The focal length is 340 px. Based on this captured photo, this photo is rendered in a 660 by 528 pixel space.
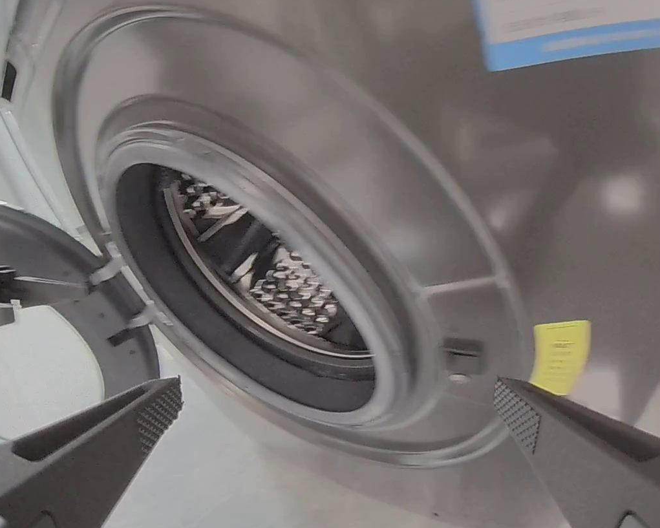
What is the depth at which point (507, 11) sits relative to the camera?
0.199 feet

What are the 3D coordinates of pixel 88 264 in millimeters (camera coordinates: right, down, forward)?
(-283, 8, 345)

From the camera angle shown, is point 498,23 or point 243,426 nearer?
point 498,23

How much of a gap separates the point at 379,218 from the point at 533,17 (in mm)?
91

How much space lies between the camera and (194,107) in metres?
0.146

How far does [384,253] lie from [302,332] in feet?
1.100

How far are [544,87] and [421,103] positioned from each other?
0.113 feet

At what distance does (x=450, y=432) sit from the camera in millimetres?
227

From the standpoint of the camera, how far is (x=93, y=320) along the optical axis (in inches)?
14.16

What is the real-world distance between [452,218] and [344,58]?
0.065m

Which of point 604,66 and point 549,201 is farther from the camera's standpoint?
point 549,201

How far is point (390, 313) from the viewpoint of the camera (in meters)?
0.170

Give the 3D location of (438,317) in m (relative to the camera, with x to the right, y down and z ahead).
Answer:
(0.052, 0.026, 0.157)

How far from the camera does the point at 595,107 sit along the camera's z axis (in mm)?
65

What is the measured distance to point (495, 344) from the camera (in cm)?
14.5

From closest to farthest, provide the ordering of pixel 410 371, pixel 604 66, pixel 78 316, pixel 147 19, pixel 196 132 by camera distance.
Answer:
pixel 604 66 → pixel 147 19 → pixel 196 132 → pixel 410 371 → pixel 78 316

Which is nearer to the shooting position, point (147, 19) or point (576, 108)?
point (576, 108)

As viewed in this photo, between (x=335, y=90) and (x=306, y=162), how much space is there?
39mm

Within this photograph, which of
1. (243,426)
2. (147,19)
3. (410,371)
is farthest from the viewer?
(243,426)

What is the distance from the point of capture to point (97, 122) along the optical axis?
7.97 inches

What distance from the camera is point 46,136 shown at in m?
0.259

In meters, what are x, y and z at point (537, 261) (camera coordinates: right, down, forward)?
(0.070, 0.001, 0.103)

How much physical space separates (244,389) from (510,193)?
389 millimetres
